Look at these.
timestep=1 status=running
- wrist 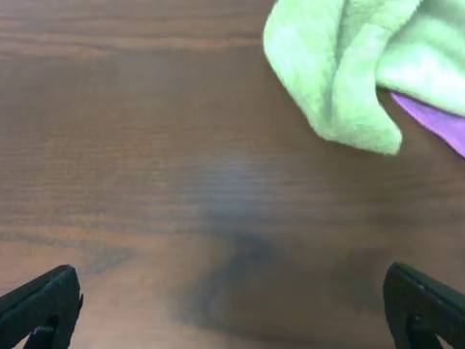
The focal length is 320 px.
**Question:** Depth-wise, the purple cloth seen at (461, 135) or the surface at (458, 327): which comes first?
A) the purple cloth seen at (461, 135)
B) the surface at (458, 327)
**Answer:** B) the surface at (458, 327)

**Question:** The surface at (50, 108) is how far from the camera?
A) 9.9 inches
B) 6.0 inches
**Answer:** A) 9.9 inches

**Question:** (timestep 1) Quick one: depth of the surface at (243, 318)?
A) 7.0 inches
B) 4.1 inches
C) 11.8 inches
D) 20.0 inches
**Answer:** A) 7.0 inches

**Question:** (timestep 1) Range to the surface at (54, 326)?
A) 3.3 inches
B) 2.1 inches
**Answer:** A) 3.3 inches

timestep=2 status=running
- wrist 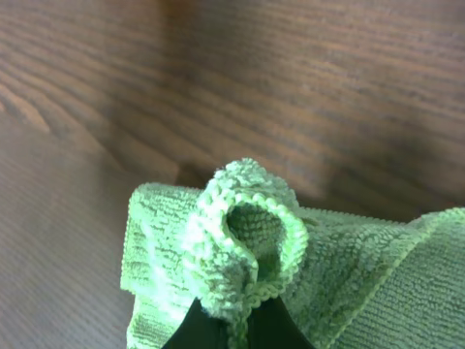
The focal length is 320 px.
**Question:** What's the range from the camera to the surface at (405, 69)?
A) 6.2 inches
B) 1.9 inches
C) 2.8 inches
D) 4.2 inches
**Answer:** A) 6.2 inches

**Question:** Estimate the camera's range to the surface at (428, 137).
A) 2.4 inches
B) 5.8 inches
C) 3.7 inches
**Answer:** B) 5.8 inches

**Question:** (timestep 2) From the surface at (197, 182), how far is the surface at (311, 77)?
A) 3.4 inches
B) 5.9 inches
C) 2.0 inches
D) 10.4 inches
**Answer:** A) 3.4 inches

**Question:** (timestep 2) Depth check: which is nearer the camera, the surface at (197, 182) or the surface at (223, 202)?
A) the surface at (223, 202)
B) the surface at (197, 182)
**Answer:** A) the surface at (223, 202)

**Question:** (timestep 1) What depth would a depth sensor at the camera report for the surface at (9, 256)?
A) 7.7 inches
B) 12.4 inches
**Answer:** A) 7.7 inches

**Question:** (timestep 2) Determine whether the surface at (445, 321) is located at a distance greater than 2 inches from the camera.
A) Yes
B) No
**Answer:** A) Yes

